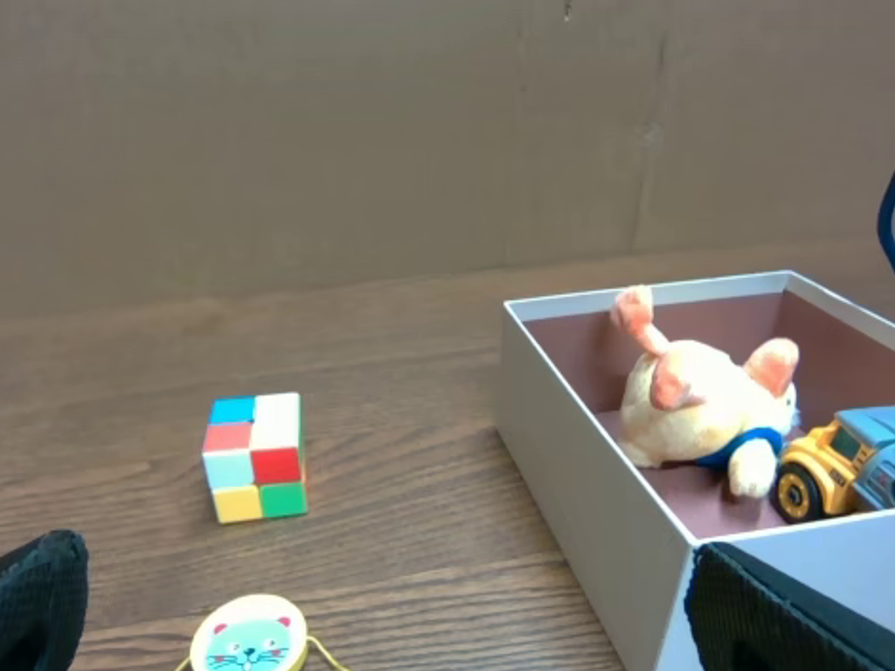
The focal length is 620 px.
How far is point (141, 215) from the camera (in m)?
0.55
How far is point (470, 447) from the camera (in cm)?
39.0
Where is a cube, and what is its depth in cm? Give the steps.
Pixel: (251, 449)
Opposite edges: (249, 395), (256, 517)
Span in pixels = sqrt((256 - 249)**2 + (517 - 395)**2) = 122 px
True span ~ 6.7 cm
Depth = focal length * true span / span in pixels = 620 * 6.7 / 122 = 34.0 cm
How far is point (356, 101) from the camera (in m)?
0.54
